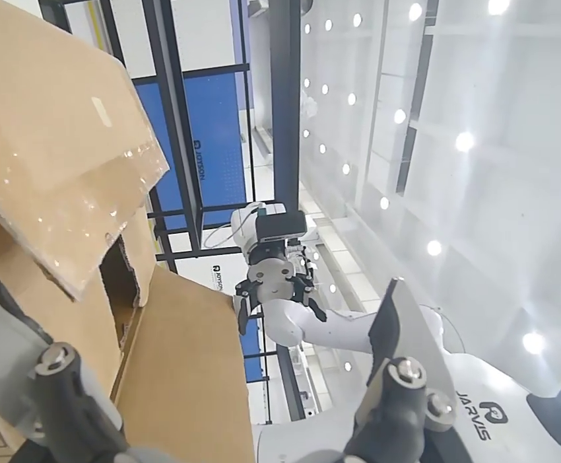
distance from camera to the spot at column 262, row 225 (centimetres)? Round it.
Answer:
~43 centimetres.
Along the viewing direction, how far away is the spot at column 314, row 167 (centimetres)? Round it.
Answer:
~694 centimetres.
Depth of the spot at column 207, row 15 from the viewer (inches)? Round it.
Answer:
~100 inches.
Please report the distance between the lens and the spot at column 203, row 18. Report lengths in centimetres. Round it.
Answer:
~255 centimetres.
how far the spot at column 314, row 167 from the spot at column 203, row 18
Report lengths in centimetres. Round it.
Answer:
~460 centimetres.
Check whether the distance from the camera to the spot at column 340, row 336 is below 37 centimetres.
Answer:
No.
